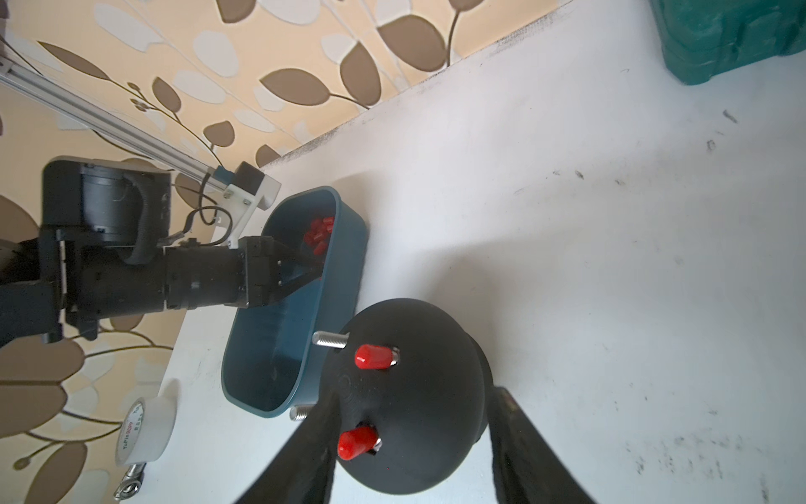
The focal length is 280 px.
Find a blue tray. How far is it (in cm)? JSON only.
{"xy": [273, 363], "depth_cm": 39.3}
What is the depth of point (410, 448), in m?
0.157
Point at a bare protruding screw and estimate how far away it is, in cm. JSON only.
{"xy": [334, 340], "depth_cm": 18.5}
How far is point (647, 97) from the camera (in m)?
0.241
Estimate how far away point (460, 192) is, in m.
0.322
